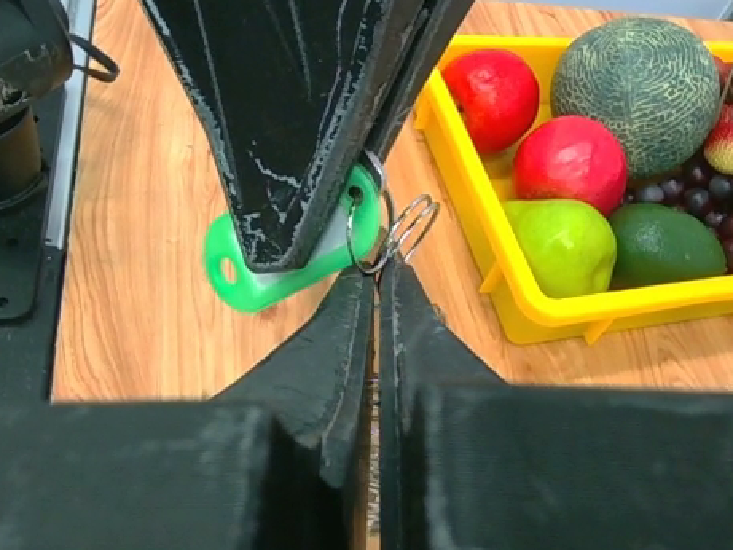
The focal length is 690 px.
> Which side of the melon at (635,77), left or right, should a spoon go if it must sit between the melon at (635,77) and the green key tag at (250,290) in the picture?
Left.
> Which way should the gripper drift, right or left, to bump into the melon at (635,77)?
Right.
